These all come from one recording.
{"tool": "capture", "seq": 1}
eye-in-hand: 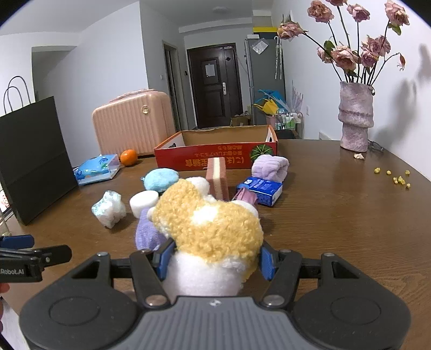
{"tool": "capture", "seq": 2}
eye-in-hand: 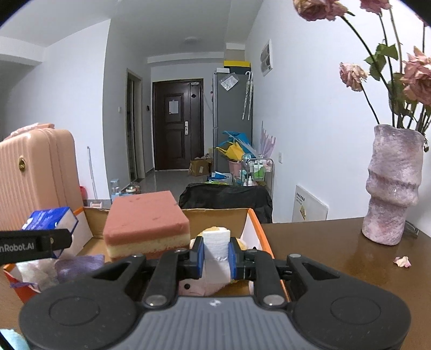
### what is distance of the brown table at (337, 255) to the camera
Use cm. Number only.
29.7

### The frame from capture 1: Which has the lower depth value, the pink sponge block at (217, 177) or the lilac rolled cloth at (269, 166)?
pink sponge block

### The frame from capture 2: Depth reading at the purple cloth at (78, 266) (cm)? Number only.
20.8

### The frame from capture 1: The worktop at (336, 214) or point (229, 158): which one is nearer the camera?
worktop at (336, 214)

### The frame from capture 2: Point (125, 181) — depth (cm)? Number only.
311.6

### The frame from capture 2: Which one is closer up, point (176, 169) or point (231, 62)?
point (231, 62)

